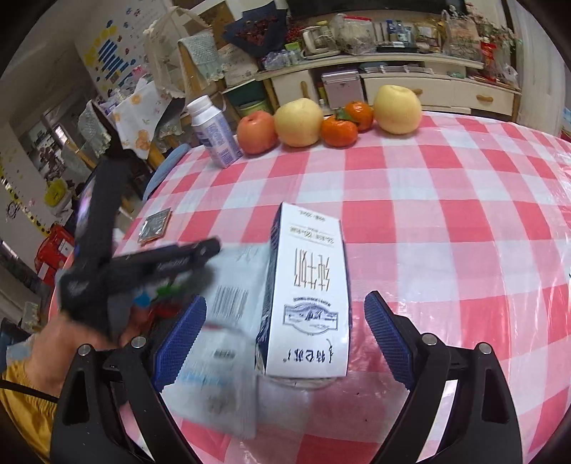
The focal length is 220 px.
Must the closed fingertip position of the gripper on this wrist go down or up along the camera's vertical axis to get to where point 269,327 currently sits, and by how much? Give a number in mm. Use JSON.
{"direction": "down", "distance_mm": 21}

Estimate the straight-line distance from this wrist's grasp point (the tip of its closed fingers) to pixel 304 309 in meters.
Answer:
0.023

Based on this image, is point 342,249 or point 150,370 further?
point 342,249

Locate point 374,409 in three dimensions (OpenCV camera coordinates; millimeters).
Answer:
(62, 123, 110)

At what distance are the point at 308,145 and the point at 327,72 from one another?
1067 mm

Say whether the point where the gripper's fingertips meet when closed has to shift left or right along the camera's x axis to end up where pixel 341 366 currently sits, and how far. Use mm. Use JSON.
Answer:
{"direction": "right", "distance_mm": 36}

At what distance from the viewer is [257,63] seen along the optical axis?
1.133 metres

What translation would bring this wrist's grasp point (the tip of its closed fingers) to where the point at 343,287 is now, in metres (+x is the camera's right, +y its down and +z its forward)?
(0.044, 0.004, 0.037)

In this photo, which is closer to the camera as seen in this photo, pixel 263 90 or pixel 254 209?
pixel 254 209

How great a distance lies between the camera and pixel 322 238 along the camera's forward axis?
191mm

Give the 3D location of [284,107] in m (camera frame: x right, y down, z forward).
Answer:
(-0.004, -0.198, 0.299)

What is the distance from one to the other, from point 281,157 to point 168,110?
1.363m

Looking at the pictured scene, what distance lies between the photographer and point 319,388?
133 millimetres

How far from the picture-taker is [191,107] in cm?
29.1

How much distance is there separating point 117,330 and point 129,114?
143.4cm

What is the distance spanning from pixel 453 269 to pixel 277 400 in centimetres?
18.1

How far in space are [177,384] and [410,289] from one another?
22.0 cm

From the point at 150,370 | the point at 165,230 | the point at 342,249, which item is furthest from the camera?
the point at 165,230

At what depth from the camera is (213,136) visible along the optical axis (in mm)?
328

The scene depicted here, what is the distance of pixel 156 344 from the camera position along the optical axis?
0.222 ft

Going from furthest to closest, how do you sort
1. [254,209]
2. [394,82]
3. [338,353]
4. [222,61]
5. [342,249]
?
[222,61] → [394,82] → [254,209] → [342,249] → [338,353]

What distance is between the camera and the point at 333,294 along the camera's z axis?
0.159m

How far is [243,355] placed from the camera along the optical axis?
6.22 inches

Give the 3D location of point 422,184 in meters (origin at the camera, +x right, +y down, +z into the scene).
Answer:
(0.157, -0.060, 0.216)

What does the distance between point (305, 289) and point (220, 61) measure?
64.18 inches

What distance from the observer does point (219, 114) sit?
1.033 feet

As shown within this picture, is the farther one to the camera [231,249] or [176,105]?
[176,105]
